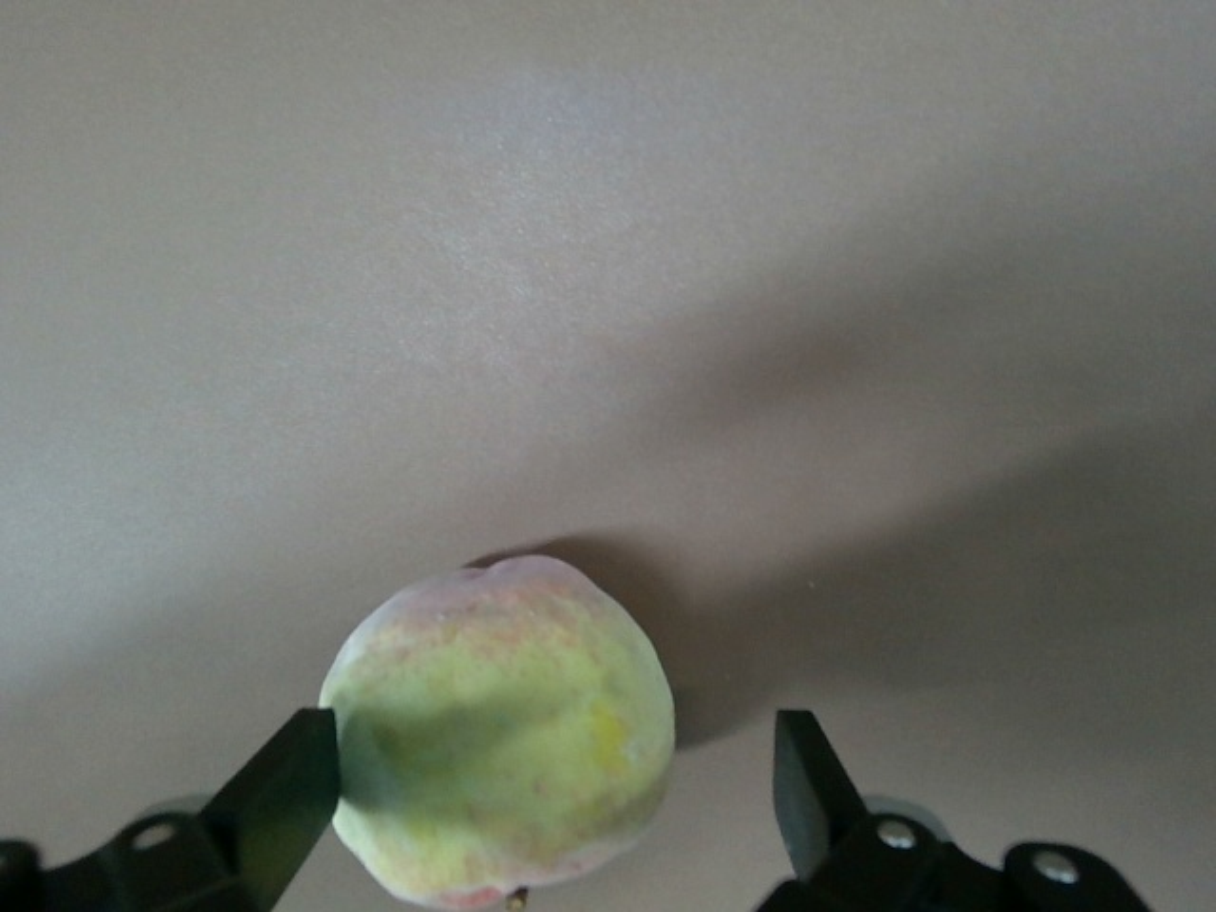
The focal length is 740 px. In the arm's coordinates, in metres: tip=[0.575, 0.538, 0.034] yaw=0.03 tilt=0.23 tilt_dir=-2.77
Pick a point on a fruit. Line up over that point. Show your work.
Fruit: at (500, 724)
Going straight down, the gripper lands at: (564, 726)
Gap right in the picture ≈ -0.007 m
Gap up in the picture ≈ 0.012 m
Picture right, in the arm's axes = (cos(yaw), sin(yaw)) = (cos(0.03), sin(0.03)) = (1.000, 0.030)
Picture up, in the arm's axes = (-sin(yaw), cos(yaw)) = (-0.030, 1.000)
Move = gap right * picture right + gap up * picture up = -0.007 * (1.000, 0.030) + 0.012 * (-0.030, 1.000) = (-0.007, 0.012) m
Target = tip + move = (0.575, 0.538) + (-0.007, 0.012) = (0.568, 0.550) m
Distance to move = sqrt((-0.007)^2 + 0.012^2) = 0.014 m
Lined up before the move (within 0.02 m)? 0.014 < 0.02, so yes
